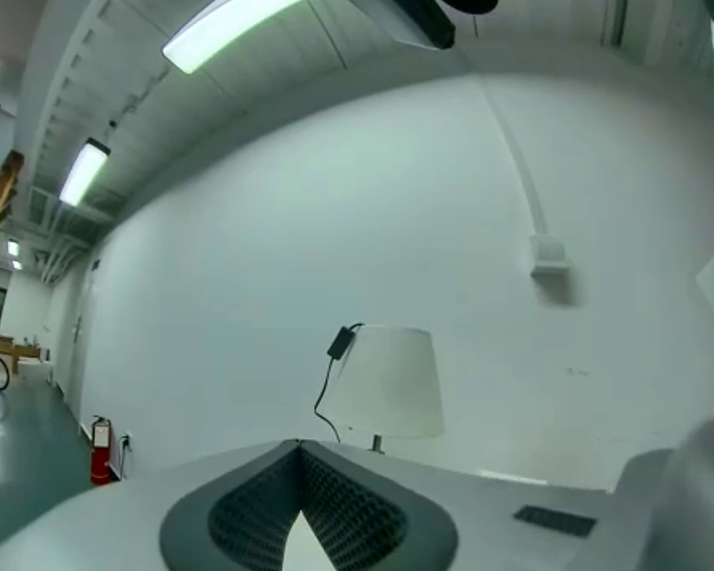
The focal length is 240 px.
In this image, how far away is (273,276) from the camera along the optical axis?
2.679 ft

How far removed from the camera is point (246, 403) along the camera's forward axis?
67.3 centimetres

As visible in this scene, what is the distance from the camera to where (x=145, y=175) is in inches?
73.88

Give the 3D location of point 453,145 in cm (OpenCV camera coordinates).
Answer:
(33.0, -46.8, 77.3)

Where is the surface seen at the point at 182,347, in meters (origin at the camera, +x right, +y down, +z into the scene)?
(-0.766, 0.259, 0.868)

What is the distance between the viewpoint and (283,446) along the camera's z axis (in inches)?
3.53

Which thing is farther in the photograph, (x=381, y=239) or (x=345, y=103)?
(x=345, y=103)

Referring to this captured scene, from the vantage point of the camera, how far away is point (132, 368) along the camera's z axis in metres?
0.974

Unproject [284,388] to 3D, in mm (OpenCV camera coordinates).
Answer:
(-208, 307, 653)

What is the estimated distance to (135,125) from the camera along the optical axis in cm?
134.8

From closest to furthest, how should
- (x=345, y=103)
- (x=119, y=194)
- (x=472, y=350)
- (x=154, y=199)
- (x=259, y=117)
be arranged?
(x=472, y=350), (x=345, y=103), (x=259, y=117), (x=154, y=199), (x=119, y=194)

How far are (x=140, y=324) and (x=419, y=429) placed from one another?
156.7cm

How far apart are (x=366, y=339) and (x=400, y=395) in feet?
0.345

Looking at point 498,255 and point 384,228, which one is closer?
point 498,255

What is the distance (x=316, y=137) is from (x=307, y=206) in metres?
0.404

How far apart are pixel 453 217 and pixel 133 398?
169.2cm

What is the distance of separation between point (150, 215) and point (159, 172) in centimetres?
69.1

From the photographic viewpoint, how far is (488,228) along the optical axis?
0.639 meters

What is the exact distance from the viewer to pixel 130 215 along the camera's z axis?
1.804 m

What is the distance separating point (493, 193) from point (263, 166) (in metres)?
0.987

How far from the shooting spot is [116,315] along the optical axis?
125.5 cm

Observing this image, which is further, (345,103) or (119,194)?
(119,194)

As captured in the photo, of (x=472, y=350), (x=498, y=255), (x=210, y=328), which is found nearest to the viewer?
(x=472, y=350)
